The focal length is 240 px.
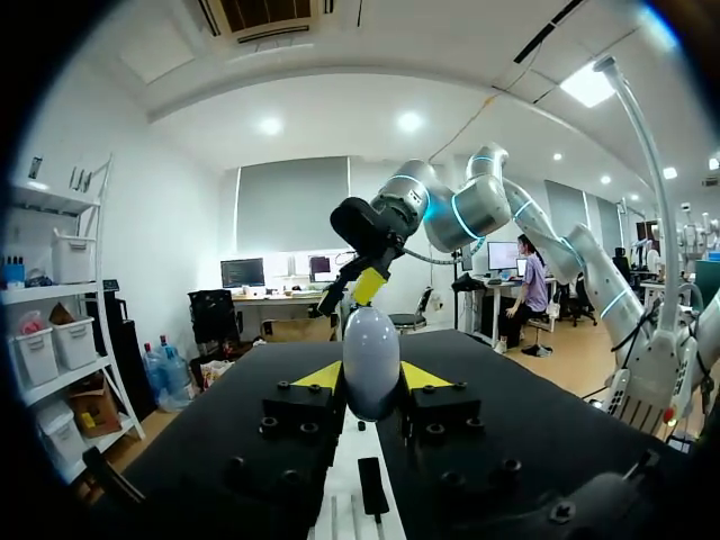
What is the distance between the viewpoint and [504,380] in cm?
37.3

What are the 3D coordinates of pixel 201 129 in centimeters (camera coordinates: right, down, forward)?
(-173.4, -148.2, 161.8)

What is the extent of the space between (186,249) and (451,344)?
9.124ft

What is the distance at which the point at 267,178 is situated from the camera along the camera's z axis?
2856 mm

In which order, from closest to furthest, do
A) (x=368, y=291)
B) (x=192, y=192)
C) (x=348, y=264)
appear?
(x=368, y=291) → (x=348, y=264) → (x=192, y=192)

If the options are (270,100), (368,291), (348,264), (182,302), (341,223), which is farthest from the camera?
(182,302)

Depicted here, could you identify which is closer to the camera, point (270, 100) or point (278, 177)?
point (270, 100)

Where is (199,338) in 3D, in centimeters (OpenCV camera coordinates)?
(-155.3, 57.6, 168.1)

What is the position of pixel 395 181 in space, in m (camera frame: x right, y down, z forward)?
(0.045, -0.171, 0.411)

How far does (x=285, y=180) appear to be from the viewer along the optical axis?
288.1 centimetres

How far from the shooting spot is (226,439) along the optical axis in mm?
230

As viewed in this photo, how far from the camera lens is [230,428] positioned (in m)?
0.26

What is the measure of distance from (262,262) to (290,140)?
1.49m

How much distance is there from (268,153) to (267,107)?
1019 mm

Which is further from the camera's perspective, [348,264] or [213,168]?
[213,168]

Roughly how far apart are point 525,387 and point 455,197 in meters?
0.39

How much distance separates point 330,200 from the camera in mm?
2944

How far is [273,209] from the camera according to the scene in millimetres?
2875

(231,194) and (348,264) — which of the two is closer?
(348,264)

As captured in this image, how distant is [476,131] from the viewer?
2190 mm

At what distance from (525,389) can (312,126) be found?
2666 mm

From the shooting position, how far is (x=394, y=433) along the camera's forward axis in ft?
0.90

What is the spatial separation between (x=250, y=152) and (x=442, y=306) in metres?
3.25
